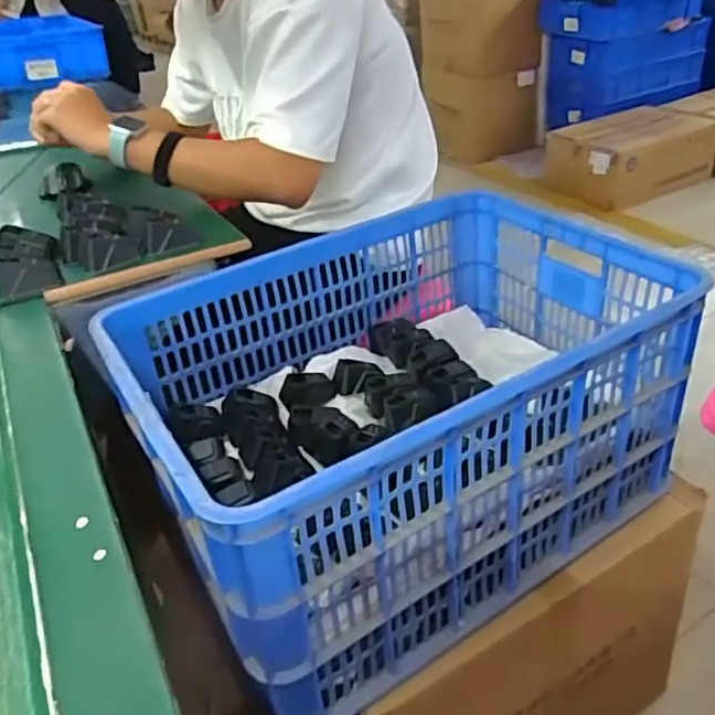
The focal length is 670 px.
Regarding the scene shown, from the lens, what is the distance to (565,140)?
231.2 centimetres

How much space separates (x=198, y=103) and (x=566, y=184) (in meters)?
1.549

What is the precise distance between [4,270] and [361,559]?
500mm

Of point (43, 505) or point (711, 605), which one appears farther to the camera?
point (711, 605)

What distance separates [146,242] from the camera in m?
0.809

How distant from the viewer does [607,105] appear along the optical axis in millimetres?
2550

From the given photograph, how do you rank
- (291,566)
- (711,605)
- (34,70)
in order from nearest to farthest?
(291,566) < (711,605) < (34,70)

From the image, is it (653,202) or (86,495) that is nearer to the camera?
(86,495)

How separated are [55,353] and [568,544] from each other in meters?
0.592

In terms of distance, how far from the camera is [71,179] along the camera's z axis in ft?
3.302

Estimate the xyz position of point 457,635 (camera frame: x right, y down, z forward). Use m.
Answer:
(0.103, 0.281, 0.710)

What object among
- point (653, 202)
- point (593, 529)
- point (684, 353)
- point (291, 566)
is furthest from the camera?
point (653, 202)

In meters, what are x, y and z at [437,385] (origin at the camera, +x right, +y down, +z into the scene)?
(0.100, 0.031, 0.829)

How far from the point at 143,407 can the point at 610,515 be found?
55.2 centimetres

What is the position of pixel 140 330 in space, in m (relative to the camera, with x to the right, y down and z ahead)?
(-0.256, -0.035, 0.795)

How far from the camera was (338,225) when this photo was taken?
103.6 cm

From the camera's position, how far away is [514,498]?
0.694 m

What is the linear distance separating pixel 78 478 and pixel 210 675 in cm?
69.5

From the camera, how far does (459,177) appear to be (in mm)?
2781

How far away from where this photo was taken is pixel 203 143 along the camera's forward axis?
860 mm

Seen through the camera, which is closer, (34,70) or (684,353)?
(684,353)

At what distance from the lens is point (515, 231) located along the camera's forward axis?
3.032 feet

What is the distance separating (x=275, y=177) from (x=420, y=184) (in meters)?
0.276
